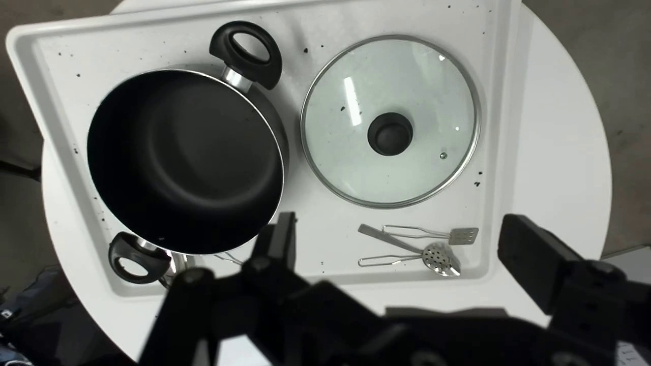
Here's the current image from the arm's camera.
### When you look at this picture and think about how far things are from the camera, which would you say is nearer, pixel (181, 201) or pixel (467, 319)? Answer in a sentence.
Pixel (467, 319) is the nearer one.

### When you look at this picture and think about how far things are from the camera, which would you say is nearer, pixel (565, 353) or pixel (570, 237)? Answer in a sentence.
Pixel (565, 353) is the nearer one.

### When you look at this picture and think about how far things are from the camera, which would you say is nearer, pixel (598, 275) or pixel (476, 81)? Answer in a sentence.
Pixel (598, 275) is the nearer one.

